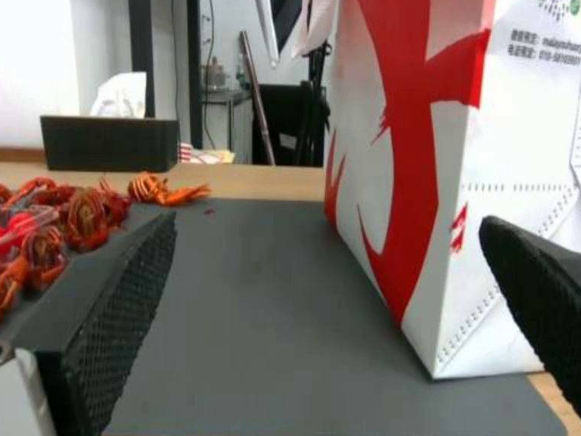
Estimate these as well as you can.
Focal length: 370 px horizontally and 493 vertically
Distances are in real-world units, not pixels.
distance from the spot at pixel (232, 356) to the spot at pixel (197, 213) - 28.3 centimetres
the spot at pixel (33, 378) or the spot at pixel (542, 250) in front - the spot at pixel (33, 378)
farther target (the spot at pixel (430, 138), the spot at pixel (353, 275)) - the spot at pixel (353, 275)
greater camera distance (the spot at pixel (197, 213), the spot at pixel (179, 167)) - the spot at pixel (179, 167)
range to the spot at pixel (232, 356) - 25.3 centimetres
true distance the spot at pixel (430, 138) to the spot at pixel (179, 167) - 62.9 centimetres
